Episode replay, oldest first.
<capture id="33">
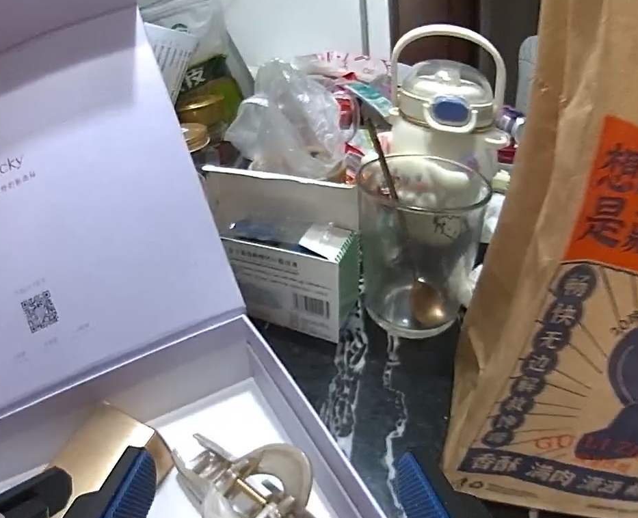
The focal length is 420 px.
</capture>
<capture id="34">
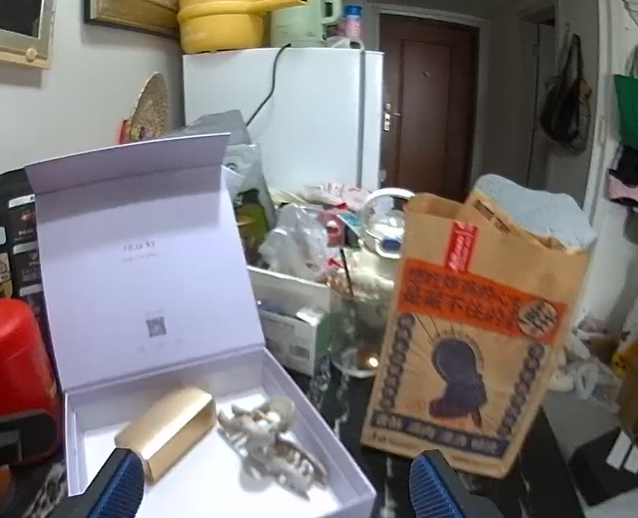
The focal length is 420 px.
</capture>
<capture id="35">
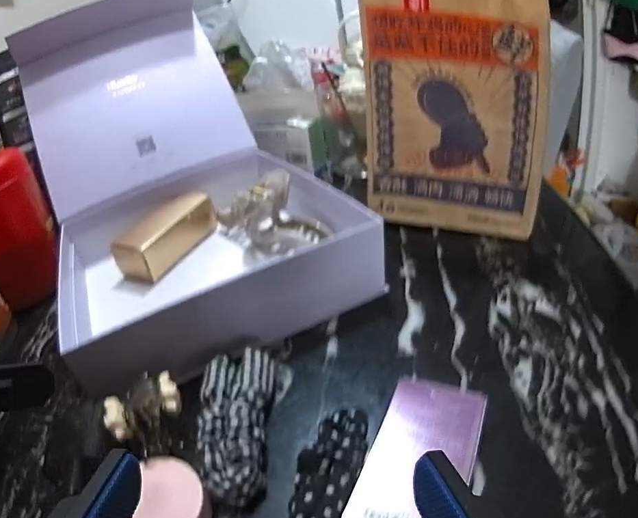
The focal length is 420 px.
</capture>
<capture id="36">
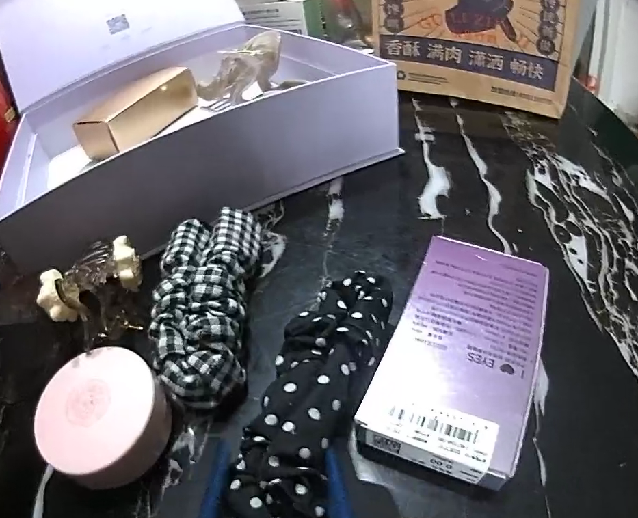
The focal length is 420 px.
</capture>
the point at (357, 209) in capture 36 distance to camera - 21.3 centimeters.
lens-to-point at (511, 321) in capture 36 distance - 13.5 centimeters.
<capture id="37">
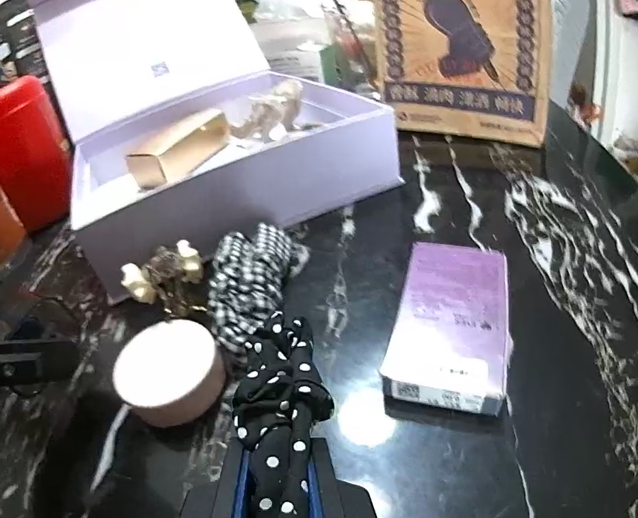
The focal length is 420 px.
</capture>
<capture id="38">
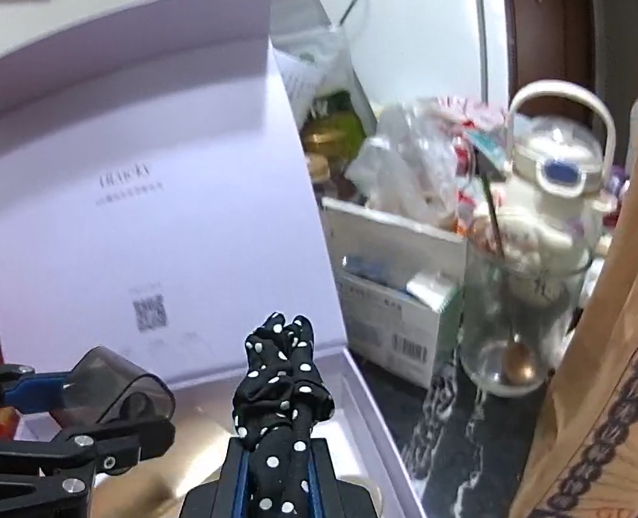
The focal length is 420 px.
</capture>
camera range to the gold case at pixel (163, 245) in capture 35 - 35.0 centimeters.
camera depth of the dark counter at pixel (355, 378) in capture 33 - 26.9 centimeters.
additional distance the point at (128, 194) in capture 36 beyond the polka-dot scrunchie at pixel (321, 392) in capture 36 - 6.3 centimeters.
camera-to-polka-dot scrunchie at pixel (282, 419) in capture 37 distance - 10.6 centimeters.
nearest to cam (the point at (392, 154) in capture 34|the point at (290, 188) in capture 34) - The point at (290, 188) in capture 34.
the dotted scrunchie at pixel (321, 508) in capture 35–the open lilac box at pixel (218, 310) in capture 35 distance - 13.2 centimeters.
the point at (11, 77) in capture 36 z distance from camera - 28.5 centimeters.
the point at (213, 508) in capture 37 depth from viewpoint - 7.4 centimeters.
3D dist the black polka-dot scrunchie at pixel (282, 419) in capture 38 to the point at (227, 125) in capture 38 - 20.3 centimeters.
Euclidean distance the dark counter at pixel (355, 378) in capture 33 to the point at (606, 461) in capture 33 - 16.7 centimeters.
